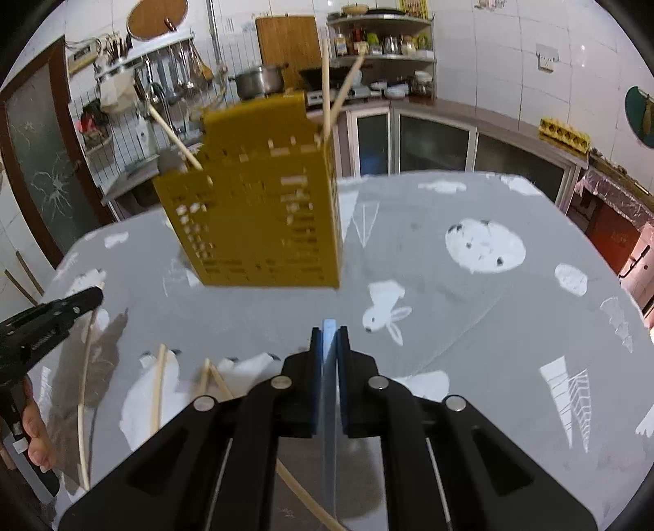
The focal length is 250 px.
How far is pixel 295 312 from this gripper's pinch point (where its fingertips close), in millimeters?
94

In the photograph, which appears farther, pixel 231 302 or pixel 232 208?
pixel 231 302

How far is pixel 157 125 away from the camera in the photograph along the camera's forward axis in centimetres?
101.4

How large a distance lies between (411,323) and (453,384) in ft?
0.204

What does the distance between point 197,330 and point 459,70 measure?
196.3 centimetres

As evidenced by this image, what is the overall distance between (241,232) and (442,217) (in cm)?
23.9

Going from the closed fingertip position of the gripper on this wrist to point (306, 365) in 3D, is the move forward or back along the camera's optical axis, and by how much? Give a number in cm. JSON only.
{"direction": "back", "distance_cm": 4.5}

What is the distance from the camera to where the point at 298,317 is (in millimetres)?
213

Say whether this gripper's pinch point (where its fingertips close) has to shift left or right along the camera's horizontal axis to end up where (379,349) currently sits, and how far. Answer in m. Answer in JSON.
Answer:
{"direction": "right", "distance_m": 0.038}

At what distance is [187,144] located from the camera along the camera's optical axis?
3.110 ft

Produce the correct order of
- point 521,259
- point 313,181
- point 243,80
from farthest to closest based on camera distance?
point 243,80, point 521,259, point 313,181

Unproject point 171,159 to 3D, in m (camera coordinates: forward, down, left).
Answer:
(0.184, -0.100, 0.144)

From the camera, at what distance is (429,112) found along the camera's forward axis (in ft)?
3.419

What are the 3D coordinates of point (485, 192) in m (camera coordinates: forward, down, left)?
(0.331, -0.119, -0.251)

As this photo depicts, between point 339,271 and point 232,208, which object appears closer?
point 232,208

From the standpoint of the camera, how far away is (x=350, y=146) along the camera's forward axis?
124.5 centimetres

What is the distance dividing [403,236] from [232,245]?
0.181m

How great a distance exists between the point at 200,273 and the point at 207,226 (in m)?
0.065

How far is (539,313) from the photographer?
0.177 m

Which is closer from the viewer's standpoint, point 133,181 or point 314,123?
point 314,123

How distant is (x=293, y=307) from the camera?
0.222 m

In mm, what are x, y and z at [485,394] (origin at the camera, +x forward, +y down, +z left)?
(141, 93, -116)

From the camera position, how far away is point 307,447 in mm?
135

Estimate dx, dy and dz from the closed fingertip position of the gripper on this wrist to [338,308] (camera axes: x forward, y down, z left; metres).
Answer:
(0.087, -0.001, -0.008)

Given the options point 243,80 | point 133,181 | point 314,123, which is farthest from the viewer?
point 243,80

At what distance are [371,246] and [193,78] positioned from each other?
1467 mm

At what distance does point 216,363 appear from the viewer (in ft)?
0.610
